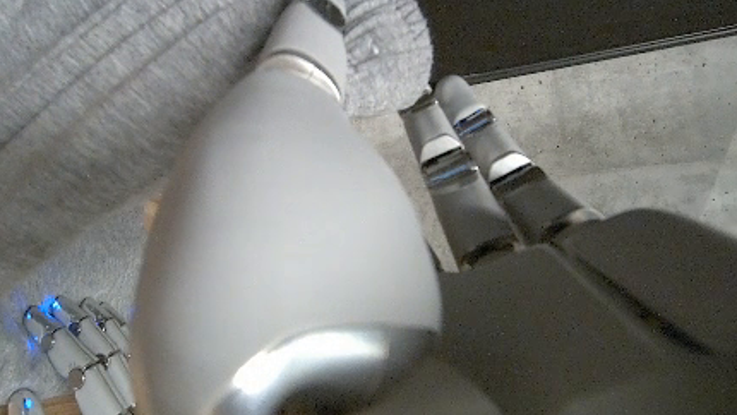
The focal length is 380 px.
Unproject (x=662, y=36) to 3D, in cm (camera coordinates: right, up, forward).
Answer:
(46.3, 25.4, 67.4)

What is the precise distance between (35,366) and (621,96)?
96.7 centimetres

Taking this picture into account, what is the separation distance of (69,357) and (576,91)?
3.009ft

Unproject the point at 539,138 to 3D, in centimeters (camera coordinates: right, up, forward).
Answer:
(34.2, 13.4, 83.7)

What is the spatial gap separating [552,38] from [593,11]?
0.06 meters

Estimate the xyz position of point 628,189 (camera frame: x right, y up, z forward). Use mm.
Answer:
(469, 34, 780)

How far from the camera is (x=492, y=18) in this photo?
23.75 inches

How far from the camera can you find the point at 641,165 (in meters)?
0.78

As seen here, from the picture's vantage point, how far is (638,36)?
0.67 meters

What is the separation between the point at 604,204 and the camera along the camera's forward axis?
0.78 meters

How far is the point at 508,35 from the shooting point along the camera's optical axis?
644 mm

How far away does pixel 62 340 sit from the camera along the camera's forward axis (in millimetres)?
243

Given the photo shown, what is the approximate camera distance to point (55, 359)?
0.24 m

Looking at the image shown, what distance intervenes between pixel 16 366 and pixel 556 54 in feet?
2.63

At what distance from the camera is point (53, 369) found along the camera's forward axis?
247 millimetres

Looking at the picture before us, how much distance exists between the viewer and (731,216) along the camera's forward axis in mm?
734
